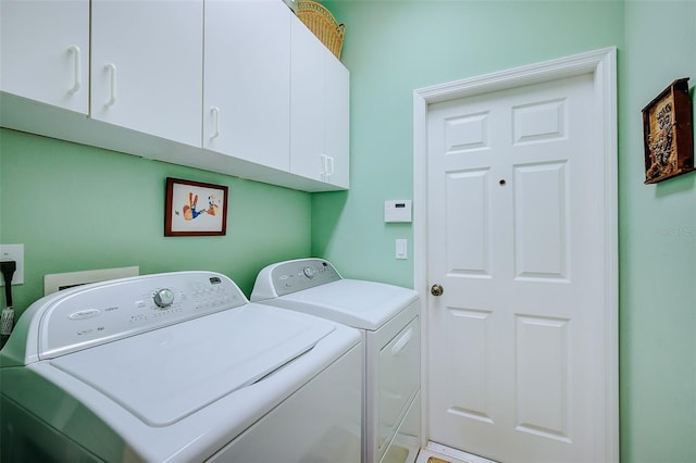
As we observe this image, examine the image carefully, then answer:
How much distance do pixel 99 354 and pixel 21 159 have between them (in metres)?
0.65

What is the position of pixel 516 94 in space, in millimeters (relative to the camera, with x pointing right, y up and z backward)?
(952, 780, -1641)

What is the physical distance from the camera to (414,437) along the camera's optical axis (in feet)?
5.32

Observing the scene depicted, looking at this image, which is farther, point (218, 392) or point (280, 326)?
point (280, 326)

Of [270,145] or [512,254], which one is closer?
[270,145]

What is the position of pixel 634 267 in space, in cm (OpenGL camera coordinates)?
(130, -17, -131)

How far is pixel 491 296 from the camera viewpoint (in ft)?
5.51

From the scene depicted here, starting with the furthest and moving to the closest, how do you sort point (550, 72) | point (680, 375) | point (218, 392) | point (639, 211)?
1. point (550, 72)
2. point (639, 211)
3. point (680, 375)
4. point (218, 392)

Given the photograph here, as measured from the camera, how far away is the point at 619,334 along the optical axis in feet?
4.61

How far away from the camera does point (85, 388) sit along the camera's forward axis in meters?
0.58

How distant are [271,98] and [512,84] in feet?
4.33

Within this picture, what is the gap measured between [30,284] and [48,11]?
2.50 feet

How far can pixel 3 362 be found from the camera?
72 cm

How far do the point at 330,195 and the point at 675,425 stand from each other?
1.89 meters

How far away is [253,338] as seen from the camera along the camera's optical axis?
88cm

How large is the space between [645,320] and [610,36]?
1.34 metres

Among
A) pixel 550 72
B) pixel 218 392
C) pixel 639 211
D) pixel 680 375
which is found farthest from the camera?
pixel 550 72

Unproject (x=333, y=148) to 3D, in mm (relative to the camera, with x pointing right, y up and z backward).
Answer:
(-91, 514, -1787)

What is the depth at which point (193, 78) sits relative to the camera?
978 mm

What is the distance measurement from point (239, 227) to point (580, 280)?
1822 mm

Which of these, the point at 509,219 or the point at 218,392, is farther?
the point at 509,219

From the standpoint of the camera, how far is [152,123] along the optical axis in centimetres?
87

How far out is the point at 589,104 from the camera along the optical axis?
149 centimetres
